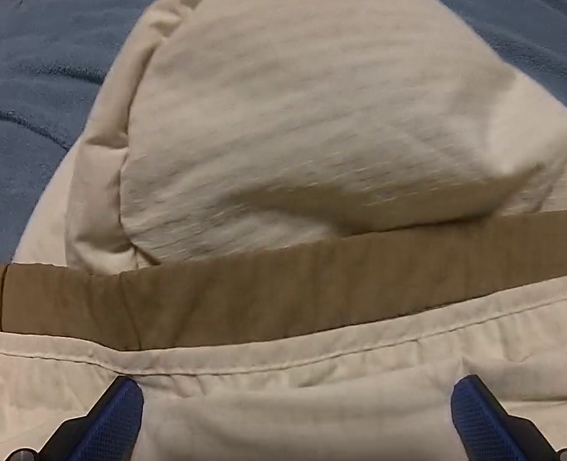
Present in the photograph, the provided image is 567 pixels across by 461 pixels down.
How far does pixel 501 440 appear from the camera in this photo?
0.070 m

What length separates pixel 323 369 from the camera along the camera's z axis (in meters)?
0.101

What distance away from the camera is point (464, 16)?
229 mm

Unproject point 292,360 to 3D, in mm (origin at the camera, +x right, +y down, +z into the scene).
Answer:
(2, 37, 102)

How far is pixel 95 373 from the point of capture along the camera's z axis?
4.13 inches

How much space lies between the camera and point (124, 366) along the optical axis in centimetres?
10.6

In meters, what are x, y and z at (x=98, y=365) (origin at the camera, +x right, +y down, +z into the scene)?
(-0.061, 0.042, 0.106)

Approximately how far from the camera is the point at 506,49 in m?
0.215

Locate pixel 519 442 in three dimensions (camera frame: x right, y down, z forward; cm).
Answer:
(5.6, 4.8, 6.5)

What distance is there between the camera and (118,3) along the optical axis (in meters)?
0.272

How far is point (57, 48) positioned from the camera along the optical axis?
238 millimetres

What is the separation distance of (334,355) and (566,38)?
0.327 meters

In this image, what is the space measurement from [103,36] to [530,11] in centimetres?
35.6

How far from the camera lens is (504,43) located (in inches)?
8.52
